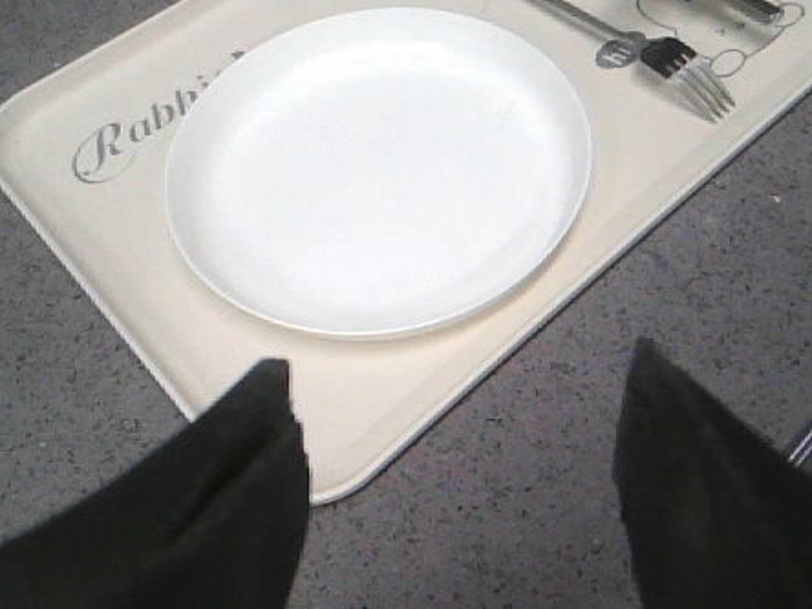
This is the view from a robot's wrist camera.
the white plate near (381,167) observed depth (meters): 0.403
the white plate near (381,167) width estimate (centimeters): 18.1
